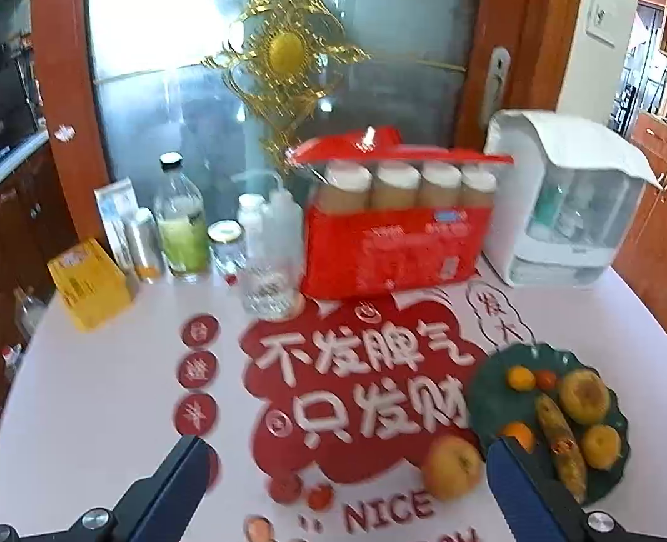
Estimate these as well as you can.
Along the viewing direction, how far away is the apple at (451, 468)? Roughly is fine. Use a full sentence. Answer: The apple at (451, 468) sits 31 centimetres from the camera.
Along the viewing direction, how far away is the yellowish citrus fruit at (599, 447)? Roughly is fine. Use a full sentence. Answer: The yellowish citrus fruit at (599, 447) sits 33 centimetres from the camera.
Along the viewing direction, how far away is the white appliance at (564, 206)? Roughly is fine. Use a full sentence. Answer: The white appliance at (564, 206) sits 54 centimetres from the camera.
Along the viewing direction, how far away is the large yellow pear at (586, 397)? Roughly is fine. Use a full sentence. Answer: The large yellow pear at (586, 397) sits 38 centimetres from the camera.
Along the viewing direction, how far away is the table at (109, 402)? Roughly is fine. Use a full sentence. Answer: The table at (109, 402) sits 40 centimetres from the camera.
